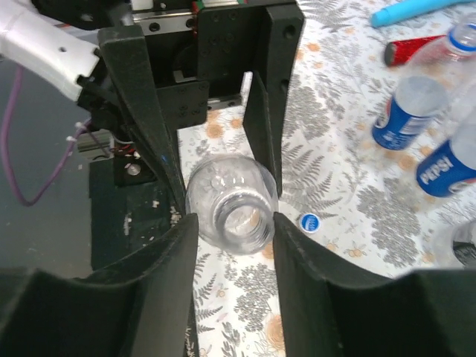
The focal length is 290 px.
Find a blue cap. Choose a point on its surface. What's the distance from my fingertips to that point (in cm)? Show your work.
Where the fingertips would meet: at (235, 219), depth ≈ 14.9 cm
Blue cap: at (309, 222), depth ≈ 40.5 cm
Forward = object depth - fingertip depth = 40.5 - 14.9 = 25.6 cm
Right of the fingertips ≈ 10.1 cm
Down from the fingertips ≈ 3.7 cm
Total distance = √(forward² + right² + down²) = √(25.6² + 10.1² + 3.7²) = 27.8 cm
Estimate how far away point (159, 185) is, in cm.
46.3
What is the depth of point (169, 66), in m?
0.189
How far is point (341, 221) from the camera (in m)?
0.417
